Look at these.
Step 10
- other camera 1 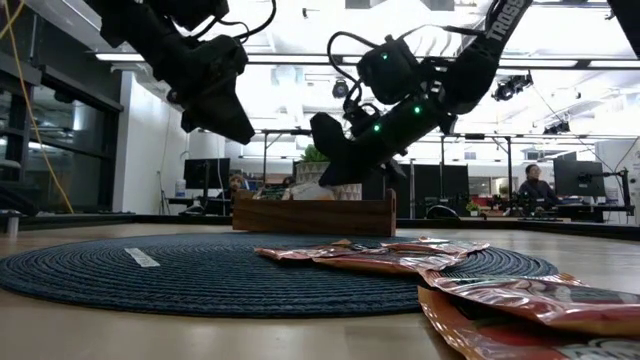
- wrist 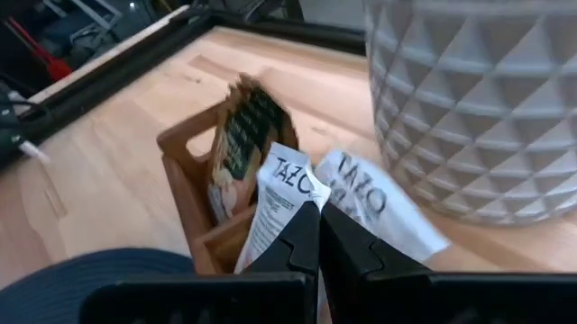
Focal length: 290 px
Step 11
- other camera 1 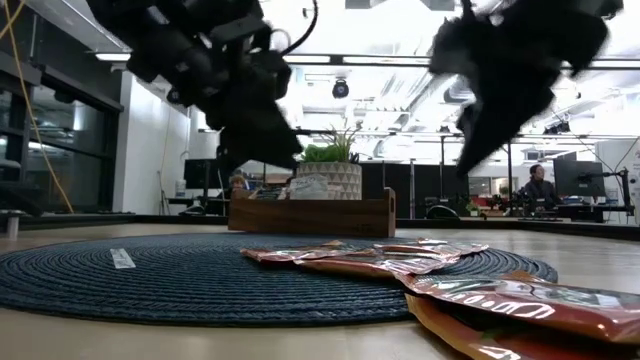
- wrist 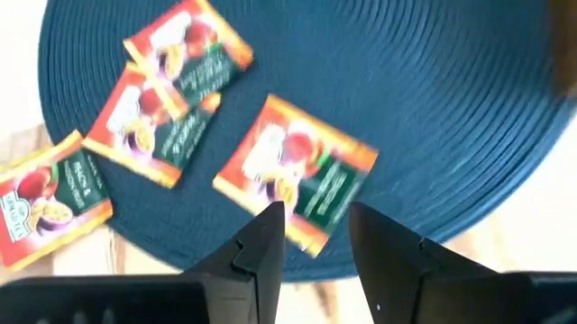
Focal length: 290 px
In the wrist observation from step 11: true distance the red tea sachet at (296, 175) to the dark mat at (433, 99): 0.093 m
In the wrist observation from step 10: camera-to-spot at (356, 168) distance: 0.124 m
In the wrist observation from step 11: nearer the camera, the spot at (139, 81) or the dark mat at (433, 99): The dark mat at (433, 99)
